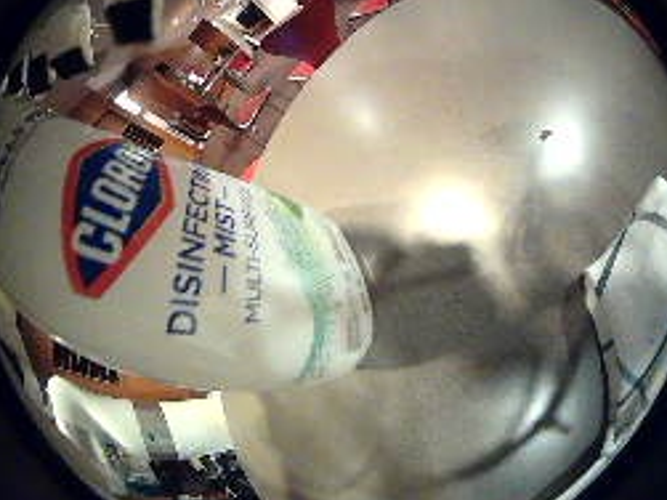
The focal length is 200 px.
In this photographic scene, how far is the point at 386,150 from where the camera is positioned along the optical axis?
0.401ft

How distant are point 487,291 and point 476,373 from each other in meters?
0.04

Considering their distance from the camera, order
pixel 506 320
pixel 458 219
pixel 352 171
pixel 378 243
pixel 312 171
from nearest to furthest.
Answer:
pixel 506 320
pixel 458 219
pixel 378 243
pixel 352 171
pixel 312 171

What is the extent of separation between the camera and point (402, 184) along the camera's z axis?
0.11m

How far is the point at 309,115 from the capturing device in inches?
7.36

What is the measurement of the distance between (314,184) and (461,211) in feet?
0.36

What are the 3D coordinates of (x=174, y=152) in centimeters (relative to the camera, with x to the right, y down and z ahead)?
(-322.6, -178.8, 300.9)

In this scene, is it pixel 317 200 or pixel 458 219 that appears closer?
pixel 458 219

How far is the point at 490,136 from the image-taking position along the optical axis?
8.3cm

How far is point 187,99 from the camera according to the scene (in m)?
2.85

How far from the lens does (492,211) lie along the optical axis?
3.16 inches

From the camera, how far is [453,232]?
91 mm

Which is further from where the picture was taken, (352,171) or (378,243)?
(352,171)

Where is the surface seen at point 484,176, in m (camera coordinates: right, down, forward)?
(0.080, -0.035, 0.084)

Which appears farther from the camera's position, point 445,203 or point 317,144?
point 317,144

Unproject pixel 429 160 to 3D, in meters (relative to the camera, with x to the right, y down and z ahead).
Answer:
(0.057, -0.051, 0.104)

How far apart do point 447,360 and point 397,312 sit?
0.114 feet

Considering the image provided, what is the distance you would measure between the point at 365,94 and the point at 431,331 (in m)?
0.19

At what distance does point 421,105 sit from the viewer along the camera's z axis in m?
0.11

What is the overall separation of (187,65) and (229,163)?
157.89 inches

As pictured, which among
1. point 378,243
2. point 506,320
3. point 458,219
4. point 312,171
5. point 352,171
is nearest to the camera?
point 506,320

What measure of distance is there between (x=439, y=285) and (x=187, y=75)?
6.51 m

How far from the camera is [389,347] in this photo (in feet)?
0.32
